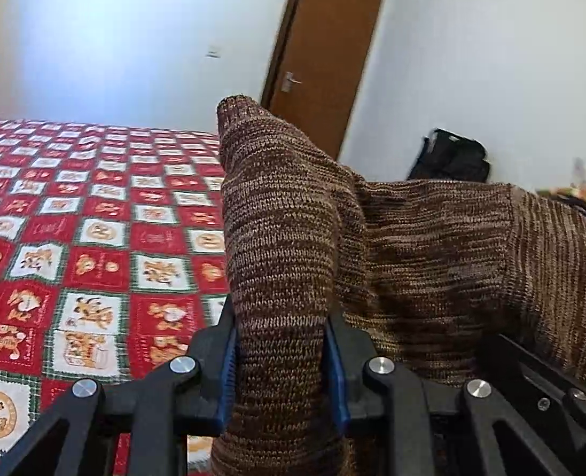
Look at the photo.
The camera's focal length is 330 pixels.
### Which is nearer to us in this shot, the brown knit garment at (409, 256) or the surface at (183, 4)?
Closer: the brown knit garment at (409, 256)

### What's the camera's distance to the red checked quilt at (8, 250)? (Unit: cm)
Its depth is about 30.3 centimetres.

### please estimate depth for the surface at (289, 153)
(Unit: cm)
About 13.8 centimetres from the camera.

